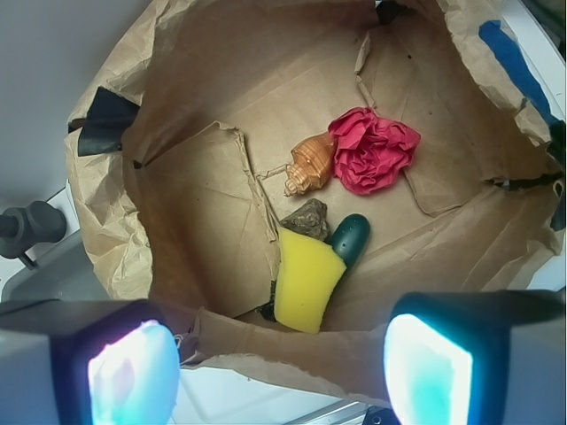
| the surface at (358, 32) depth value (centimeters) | 22 |
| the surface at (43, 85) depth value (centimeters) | 20 |
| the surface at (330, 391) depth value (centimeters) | 11 |
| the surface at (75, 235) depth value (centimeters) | 29 |
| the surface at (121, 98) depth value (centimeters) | 16 |
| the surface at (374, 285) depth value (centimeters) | 21 |
